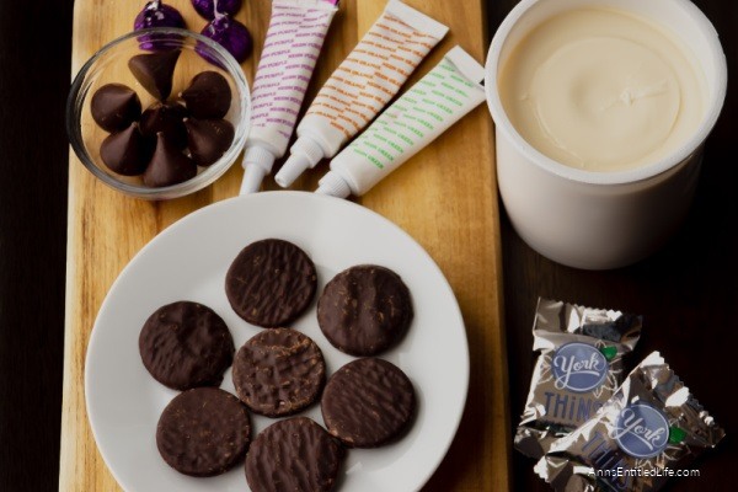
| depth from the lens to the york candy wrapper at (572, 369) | 69.2cm. |
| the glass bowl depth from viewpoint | 74.3cm. |
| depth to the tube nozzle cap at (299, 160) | 71.5cm. |
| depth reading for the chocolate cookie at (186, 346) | 67.7cm. |
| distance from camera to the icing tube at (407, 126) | 71.8cm. |
